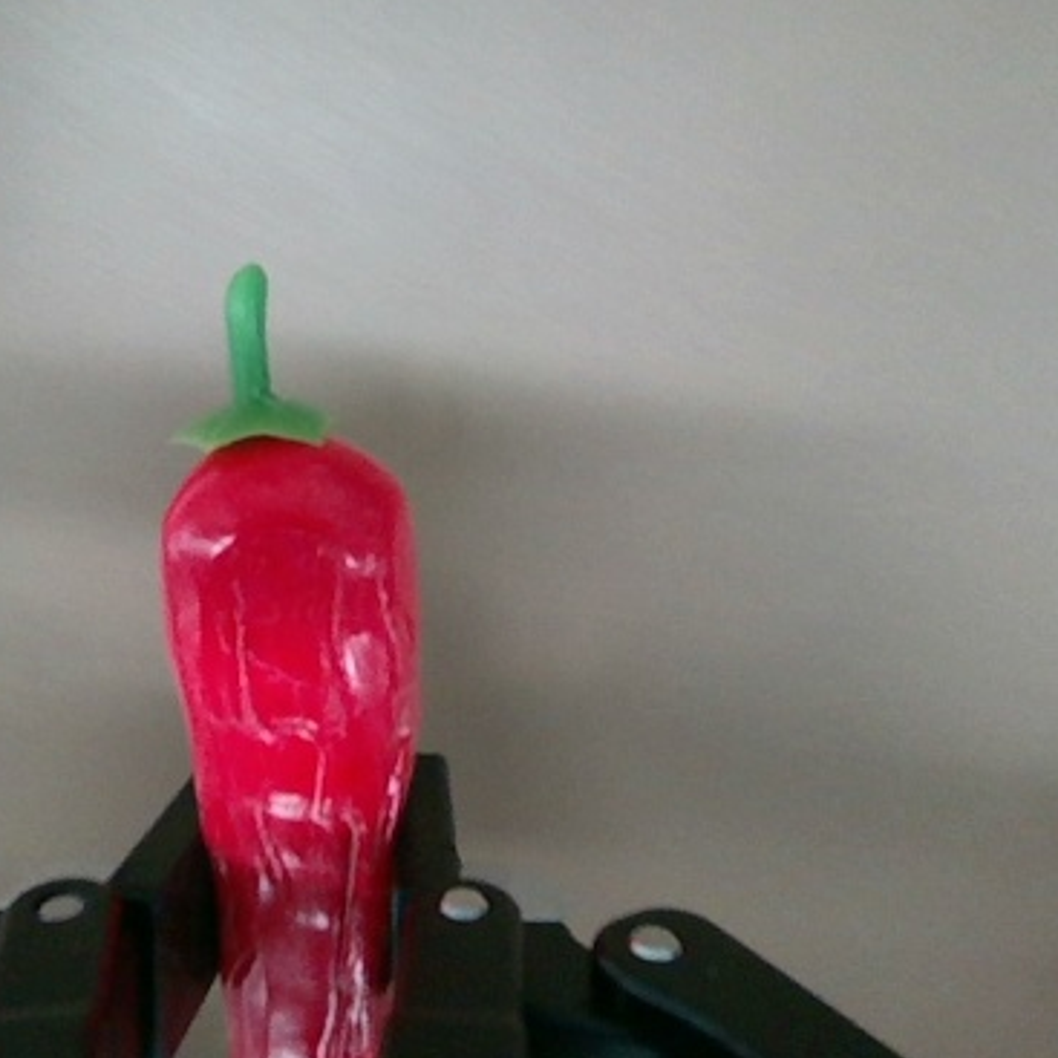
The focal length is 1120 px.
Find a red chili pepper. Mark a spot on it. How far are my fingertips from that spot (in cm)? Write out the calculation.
Where the fingertips would meet: at (313, 818), depth ~ 16.4 cm
Red chili pepper: at (295, 670), depth ~ 12.5 cm
Forward = object depth - fingertip depth = 12.5 - 16.4 = -3.9 cm
Right of the fingertips ~ 0.0 cm
Down from the fingertips ~ -3.2 cm
Straight-line distance = sqrt(forward**2 + right**2 + down**2) = sqrt((-3.9)**2 + 0.0**2 + (-3.2)**2) = 5.0 cm
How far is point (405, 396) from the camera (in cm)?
22.5
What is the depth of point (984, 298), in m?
0.226
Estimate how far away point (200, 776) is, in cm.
13.2
